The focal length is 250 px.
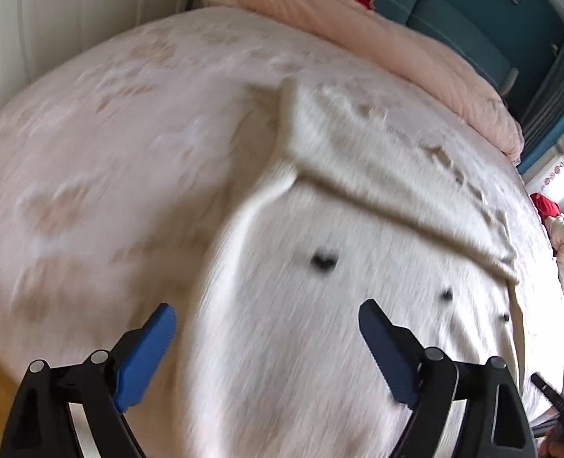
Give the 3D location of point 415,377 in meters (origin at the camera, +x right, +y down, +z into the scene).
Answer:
(0.043, 0.046, 0.062)

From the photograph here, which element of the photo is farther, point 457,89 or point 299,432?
point 457,89

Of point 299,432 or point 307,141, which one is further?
point 307,141

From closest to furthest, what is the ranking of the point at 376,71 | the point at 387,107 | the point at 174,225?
the point at 174,225 → the point at 387,107 → the point at 376,71

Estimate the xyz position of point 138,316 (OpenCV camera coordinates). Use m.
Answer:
(-0.086, 0.053, 0.129)

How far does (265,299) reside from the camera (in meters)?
0.157

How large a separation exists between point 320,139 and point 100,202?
0.229 m

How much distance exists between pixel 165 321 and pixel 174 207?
4.07 inches

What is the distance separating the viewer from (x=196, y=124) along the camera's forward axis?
0.231 m

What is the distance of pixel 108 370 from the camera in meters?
0.057

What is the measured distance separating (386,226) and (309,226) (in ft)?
0.294

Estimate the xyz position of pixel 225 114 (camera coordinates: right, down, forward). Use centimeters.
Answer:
(-6.1, -12.6, 25.5)

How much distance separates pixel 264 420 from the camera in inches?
4.86

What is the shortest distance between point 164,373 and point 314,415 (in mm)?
99

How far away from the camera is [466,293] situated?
235 millimetres

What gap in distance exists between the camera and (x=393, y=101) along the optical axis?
514 mm

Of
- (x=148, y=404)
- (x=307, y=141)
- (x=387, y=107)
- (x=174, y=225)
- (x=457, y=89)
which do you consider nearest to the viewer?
(x=148, y=404)

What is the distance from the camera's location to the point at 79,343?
10.4 centimetres

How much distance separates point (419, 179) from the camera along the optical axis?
319 millimetres

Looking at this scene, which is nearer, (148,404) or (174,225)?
(148,404)

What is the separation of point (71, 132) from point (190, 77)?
172 mm

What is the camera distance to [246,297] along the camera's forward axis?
0.153 metres

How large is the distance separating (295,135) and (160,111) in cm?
14.6
